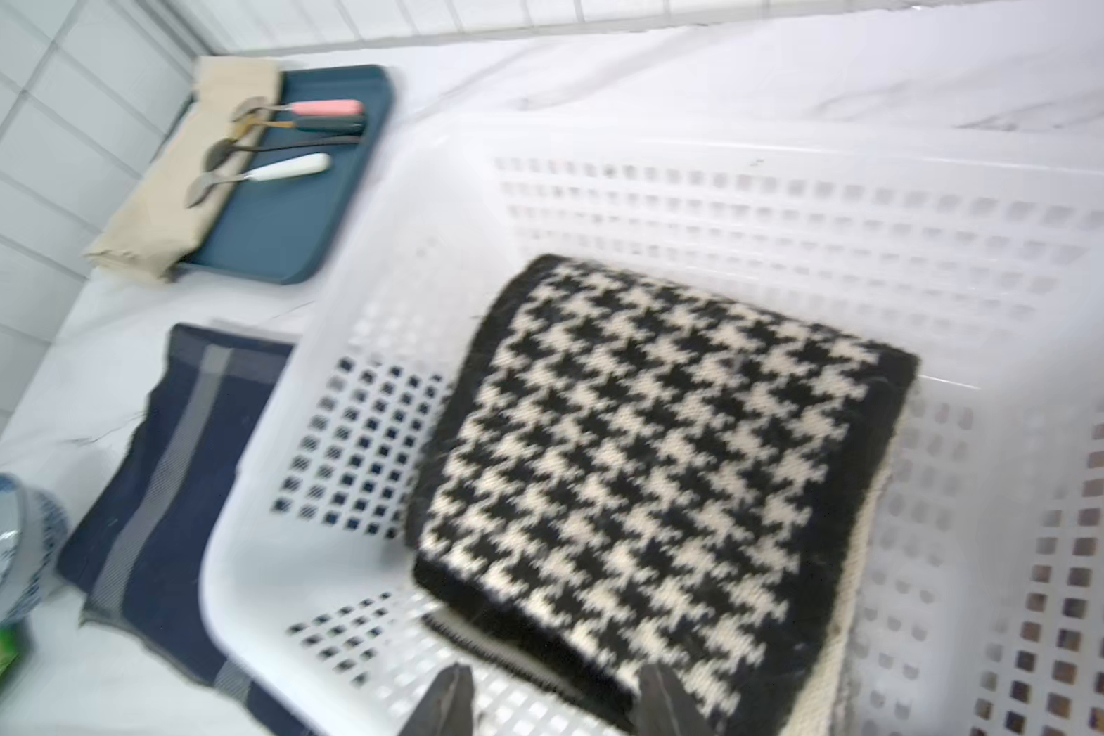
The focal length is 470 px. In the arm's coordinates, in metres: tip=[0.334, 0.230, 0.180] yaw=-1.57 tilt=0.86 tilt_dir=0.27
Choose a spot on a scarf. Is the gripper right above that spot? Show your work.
Scarf: pixel (642, 467)
Where the gripper would land: (640, 650)
Gap right in the picture ~ 0.004 m
Gap up in the picture ~ 0.071 m
Picture right, in the arm's axes = (cos(yaw), sin(yaw)) = (cos(-1.57), sin(-1.57)) = (0.001, -1.000)
Picture up, in the arm's axes = (-sin(yaw), cos(yaw)) = (1.000, 0.001)
Move = gap right * picture right + gap up * picture up = 0.004 * (0.001, -1.000) + 0.071 * (1.000, 0.001) = (0.071, -0.004) m
Goal = tip + move = (0.334, 0.230) + (0.071, -0.004) = (0.405, 0.226) m
Distance to move = sqrt(0.071**2 + (-0.004)**2) = 0.071 m
Lined up (within 0.02 m)? 0.071 >= 0.02, so no
